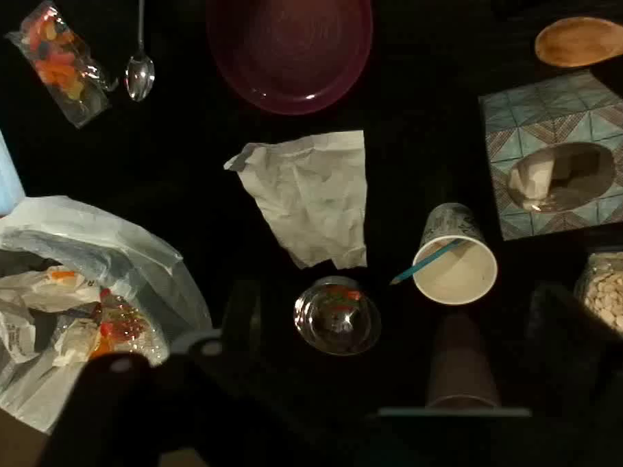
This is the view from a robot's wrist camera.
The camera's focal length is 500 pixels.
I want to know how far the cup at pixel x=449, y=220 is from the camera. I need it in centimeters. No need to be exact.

57 centimeters

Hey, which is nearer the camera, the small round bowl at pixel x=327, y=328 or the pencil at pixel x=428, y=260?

The pencil

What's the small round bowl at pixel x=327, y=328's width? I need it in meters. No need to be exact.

0.11 meters

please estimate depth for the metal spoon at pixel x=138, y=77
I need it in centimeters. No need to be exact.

62 centimeters

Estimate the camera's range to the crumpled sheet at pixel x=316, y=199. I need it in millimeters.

648 millimeters

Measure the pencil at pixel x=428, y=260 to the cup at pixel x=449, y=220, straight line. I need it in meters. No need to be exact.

0.06 meters

